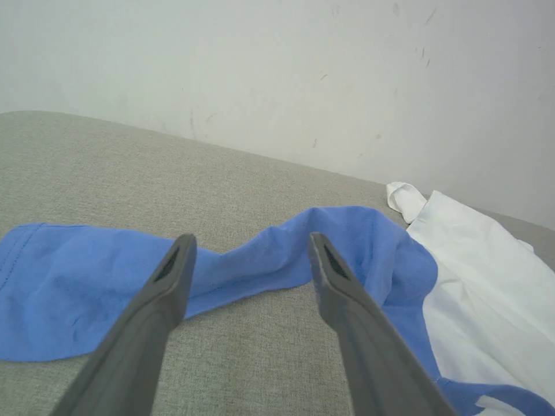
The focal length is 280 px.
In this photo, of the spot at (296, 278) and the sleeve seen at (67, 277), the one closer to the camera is the sleeve seen at (67, 277).
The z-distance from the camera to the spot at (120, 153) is 0.341 m.
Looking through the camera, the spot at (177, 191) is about 0.298 m away.
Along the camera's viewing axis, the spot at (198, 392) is 0.163 m out.
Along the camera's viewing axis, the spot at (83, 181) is 0.276 m out.
